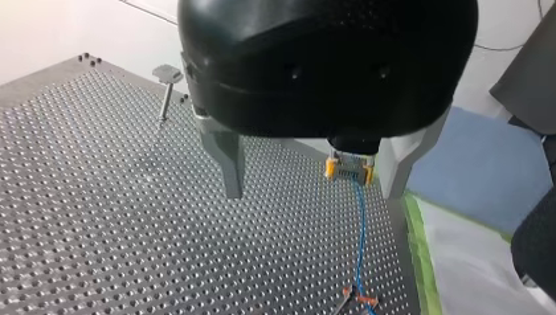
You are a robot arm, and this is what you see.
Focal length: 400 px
So how far away from us is the spot at pixel [204, 205] in this picture (feet)?
about 2.1 feet
Could you tell me how far apart the spot at pixel [507, 110] and the spot at pixel [494, 126] really are (feet)?
about 0.8 feet
The spot at pixel [204, 205] from the spot at pixel [156, 37], distance (feet)?
about 3.0 feet
